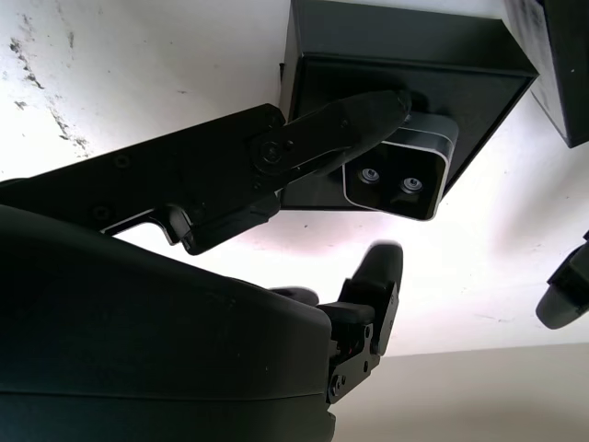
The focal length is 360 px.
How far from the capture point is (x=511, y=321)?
55.3cm

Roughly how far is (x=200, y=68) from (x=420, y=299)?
0.370 m

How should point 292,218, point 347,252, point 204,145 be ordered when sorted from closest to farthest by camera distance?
point 204,145 → point 292,218 → point 347,252

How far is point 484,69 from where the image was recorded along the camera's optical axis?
0.415ft

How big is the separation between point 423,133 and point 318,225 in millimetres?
142

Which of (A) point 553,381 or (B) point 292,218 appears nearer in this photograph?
(B) point 292,218

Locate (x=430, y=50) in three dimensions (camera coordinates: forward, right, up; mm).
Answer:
(127, 45, 61)

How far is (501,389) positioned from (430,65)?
1044 mm

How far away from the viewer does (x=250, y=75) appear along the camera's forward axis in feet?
0.530

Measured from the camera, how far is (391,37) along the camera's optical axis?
128mm

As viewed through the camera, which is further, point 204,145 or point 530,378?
point 530,378

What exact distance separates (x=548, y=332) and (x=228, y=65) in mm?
729

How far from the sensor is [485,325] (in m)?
0.556

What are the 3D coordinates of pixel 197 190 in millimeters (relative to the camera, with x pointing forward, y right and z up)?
(81, -24, 7)

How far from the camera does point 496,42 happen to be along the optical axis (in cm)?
13.7

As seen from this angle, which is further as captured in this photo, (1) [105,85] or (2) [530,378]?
(2) [530,378]

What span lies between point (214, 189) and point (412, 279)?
0.330m

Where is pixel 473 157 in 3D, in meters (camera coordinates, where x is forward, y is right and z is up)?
(0.162, 0.077, 0.029)

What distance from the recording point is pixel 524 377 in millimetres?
936

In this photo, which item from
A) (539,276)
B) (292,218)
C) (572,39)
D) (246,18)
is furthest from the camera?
(539,276)

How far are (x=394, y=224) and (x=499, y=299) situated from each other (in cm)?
27.5

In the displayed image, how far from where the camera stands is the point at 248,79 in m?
0.164

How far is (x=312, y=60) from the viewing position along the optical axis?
11.6cm
